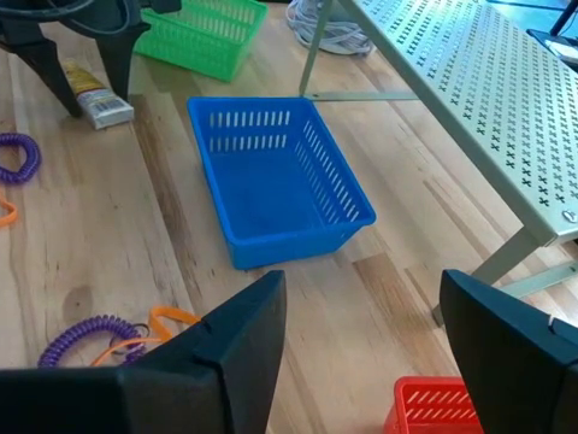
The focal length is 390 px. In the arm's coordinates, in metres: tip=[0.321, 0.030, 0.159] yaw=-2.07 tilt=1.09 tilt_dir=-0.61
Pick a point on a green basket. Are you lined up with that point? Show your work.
Green basket: at (199, 37)
Going straight down, the gripper lands at: (287, 431)
Gap right in the picture: about -0.132 m
Gap up in the picture: about 0.349 m
Picture right, in the arm's axes = (cos(yaw), sin(yaw)) = (cos(-2.07), sin(-2.07)) = (-0.479, -0.878)
Picture up, in the arm's axes = (-sin(yaw), cos(yaw)) = (0.878, -0.479)
Move = gap right * picture right + gap up * picture up = -0.132 * (-0.479, -0.878) + 0.349 * (0.878, -0.479) = (0.370, -0.051) m
New position = tip + move = (0.321, 0.030) + (0.370, -0.051) = (0.691, -0.021) m
Length of the move = sqrt(0.370^2 + (-0.051)^2) = 0.373 m
Lined up (within 0.02 m)? 0.373 >= 0.02, so no
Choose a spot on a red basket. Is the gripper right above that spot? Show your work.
Red basket: at (431, 410)
Going straight down, the gripper lands at: (287, 431)
Gap right in the picture: about 0.089 m
Gap up in the picture: about 0.013 m
Picture right, in the arm's axes = (cos(yaw), sin(yaw)) = (cos(-2.07), sin(-2.07)) = (-0.479, -0.878)
Picture up, in the arm's axes = (-sin(yaw), cos(yaw)) = (0.878, -0.479)
Move = gap right * picture right + gap up * picture up = 0.089 * (-0.479, -0.878) + 0.013 * (0.878, -0.479) = (-0.031, -0.084) m
New position = tip + move = (0.321, 0.030) + (-0.031, -0.084) = (0.290, -0.054) m
Length of the move = sqrt((-0.031)^2 + (-0.084)^2) = 0.090 m
Lined up (within 0.02 m)? 0.090 >= 0.02, so no
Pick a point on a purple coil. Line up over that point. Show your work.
Purple coil: at (4, 139)
Going straight down, the gripper lands at: (287, 431)
Gap right in the picture: about -0.248 m
Gap up in the picture: about 0.189 m
Picture right, in the arm's axes = (cos(yaw), sin(yaw)) = (cos(-2.07), sin(-2.07)) = (-0.479, -0.878)
Picture up, in the arm's axes = (-sin(yaw), cos(yaw)) = (0.878, -0.479)
Move = gap right * picture right + gap up * picture up = -0.248 * (-0.479, -0.878) + 0.189 * (0.878, -0.479) = (0.285, 0.127) m
New position = tip + move = (0.321, 0.030) + (0.285, 0.127) = (0.606, 0.157) m
Length of the move = sqrt(0.285^2 + 0.127^2) = 0.312 m
Already lined up (within 0.02 m)? 0.312 >= 0.02, so no
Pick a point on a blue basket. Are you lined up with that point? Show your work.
Blue basket: at (293, 205)
Going straight down, the gripper lands at: (287, 431)
Gap right in the picture: about -0.012 m
Gap up in the picture: about 0.183 m
Picture right, in the arm's axes = (cos(yaw), sin(yaw)) = (cos(-2.07), sin(-2.07)) = (-0.479, -0.878)
Picture up, in the arm's axes = (-sin(yaw), cos(yaw)) = (0.878, -0.479)
Move = gap right * picture right + gap up * picture up = -0.012 * (-0.479, -0.878) + 0.183 * (0.878, -0.479) = (0.166, -0.077) m
New position = tip + move = (0.321, 0.030) + (0.166, -0.077) = (0.487, -0.047) m
Length of the move = sqrt(0.166^2 + (-0.077)^2) = 0.183 m
Lined up (within 0.02 m)? 0.183 >= 0.02, so no
